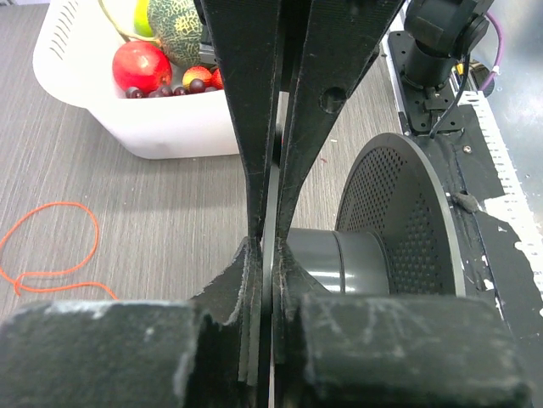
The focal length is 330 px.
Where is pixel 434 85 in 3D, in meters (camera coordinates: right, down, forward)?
(0.229, -0.170, 0.466)

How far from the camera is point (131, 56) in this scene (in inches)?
17.58

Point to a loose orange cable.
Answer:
(59, 273)

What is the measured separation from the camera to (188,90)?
425 millimetres

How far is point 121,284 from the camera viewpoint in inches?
15.44

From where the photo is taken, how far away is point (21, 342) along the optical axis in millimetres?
32

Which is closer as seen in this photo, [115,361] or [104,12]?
[115,361]

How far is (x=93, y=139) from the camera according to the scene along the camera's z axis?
1.596 feet

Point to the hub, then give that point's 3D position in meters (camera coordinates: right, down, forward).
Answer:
(339, 259), at (0.036, 0.029, 0.177)

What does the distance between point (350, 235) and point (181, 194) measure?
30.0 cm

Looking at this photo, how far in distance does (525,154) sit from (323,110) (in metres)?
0.45

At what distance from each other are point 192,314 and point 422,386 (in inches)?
0.90

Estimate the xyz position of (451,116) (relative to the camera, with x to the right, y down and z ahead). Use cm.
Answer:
(24.8, -12.4, 45.6)

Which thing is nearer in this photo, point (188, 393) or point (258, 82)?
point (188, 393)

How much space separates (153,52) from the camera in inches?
18.01

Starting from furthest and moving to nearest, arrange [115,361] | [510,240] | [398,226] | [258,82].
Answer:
1. [510,240]
2. [398,226]
3. [258,82]
4. [115,361]

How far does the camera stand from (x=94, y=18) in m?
0.44

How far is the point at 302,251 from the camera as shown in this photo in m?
0.18

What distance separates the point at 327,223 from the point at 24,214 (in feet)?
1.31
